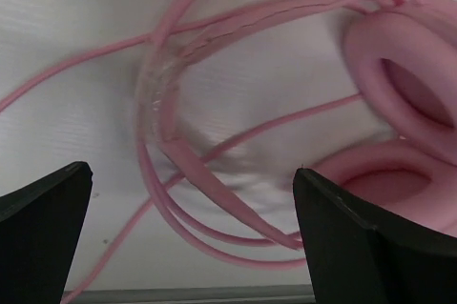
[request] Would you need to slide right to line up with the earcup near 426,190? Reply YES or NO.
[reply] YES
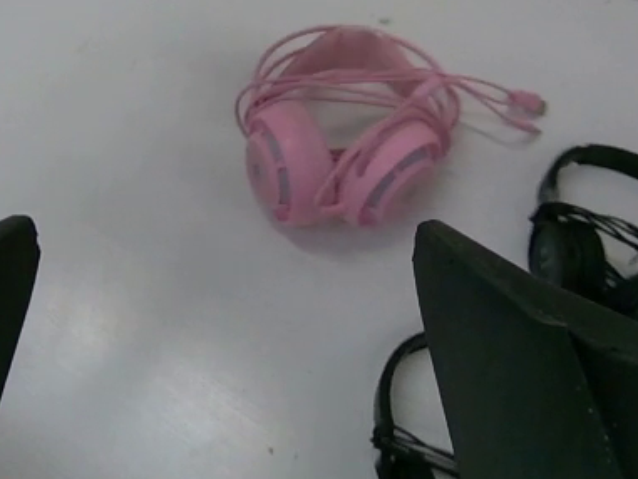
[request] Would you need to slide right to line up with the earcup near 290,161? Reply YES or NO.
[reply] YES
